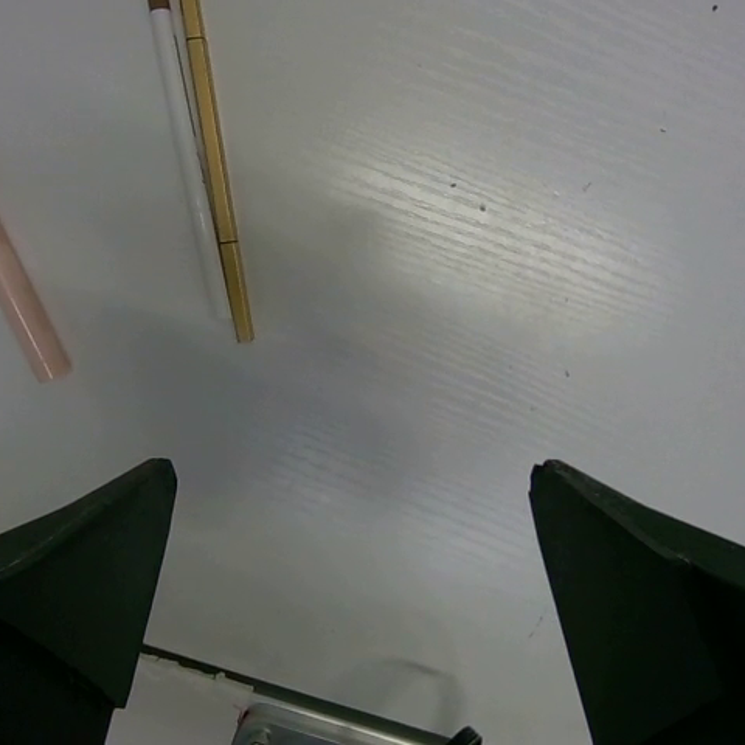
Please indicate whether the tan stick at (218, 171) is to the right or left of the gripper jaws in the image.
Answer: left
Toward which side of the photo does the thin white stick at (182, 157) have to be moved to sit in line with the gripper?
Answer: right
